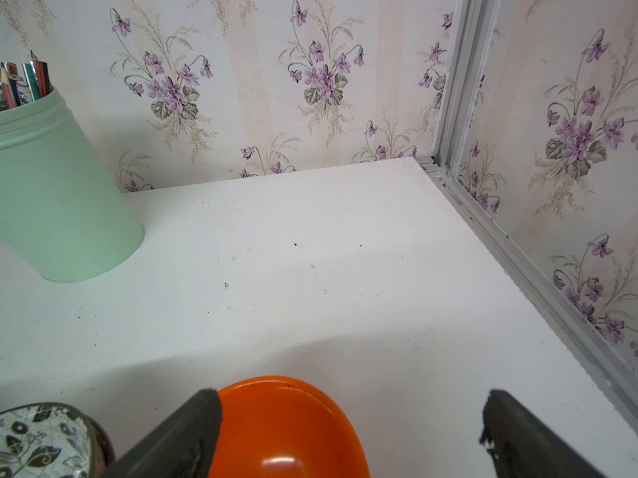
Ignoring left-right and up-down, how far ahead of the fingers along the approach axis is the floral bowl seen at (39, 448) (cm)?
2.8 centimetres
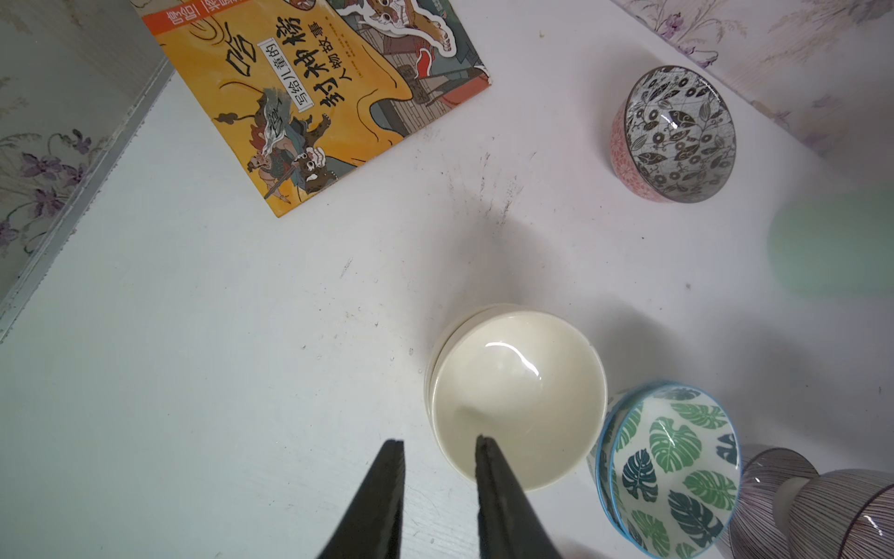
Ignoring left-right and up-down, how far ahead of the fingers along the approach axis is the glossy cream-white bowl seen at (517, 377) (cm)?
12.4 centimetres
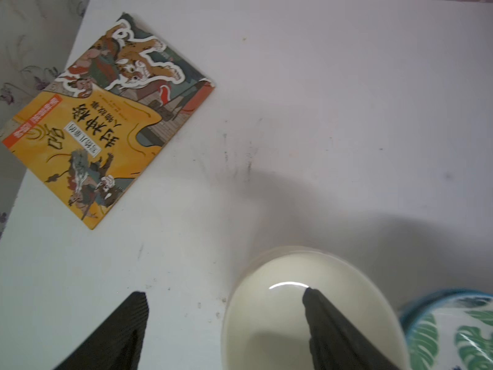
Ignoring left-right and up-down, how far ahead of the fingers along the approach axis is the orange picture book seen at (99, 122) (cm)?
21.1 centimetres
